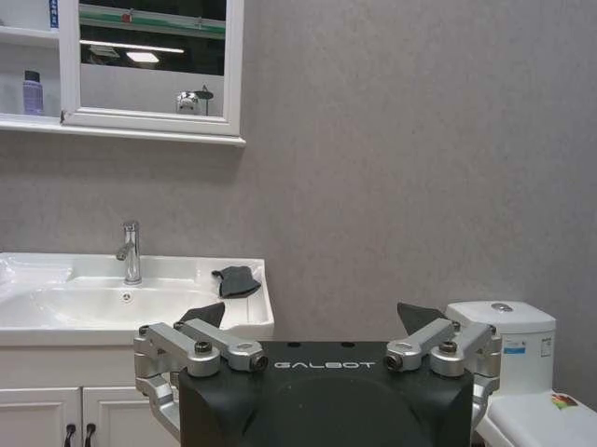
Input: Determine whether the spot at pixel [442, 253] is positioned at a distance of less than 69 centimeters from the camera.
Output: nope
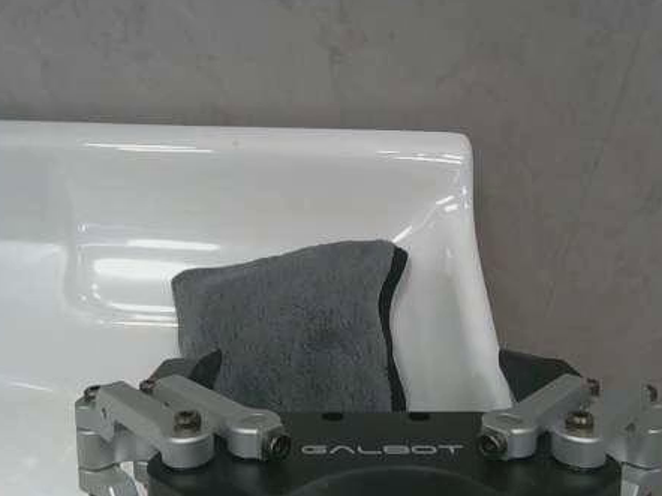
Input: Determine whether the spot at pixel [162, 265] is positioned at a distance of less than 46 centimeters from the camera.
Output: yep
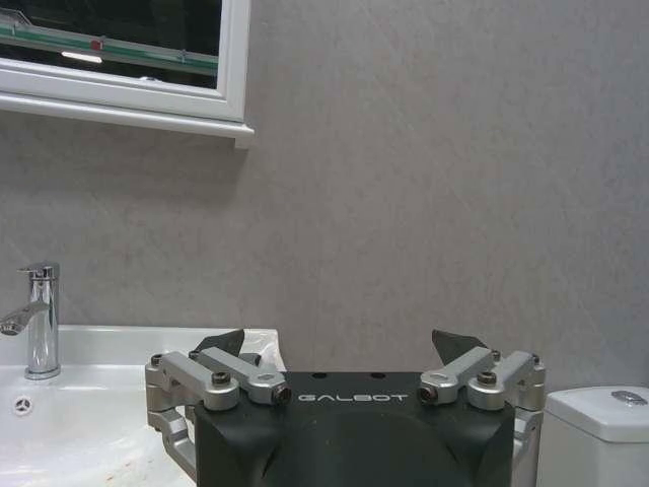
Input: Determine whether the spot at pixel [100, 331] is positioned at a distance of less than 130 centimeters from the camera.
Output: yep
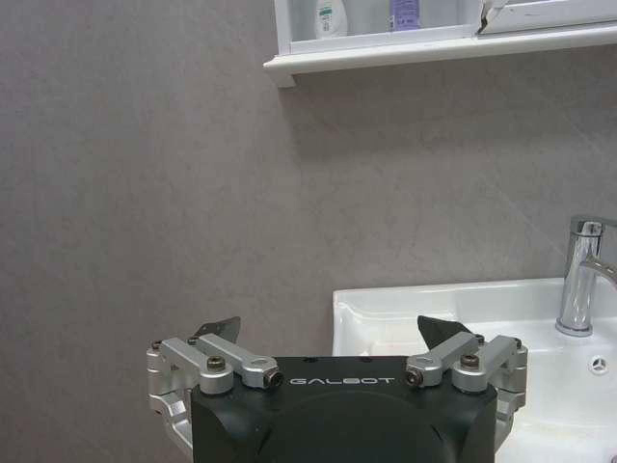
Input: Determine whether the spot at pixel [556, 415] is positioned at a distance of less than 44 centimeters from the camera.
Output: nope
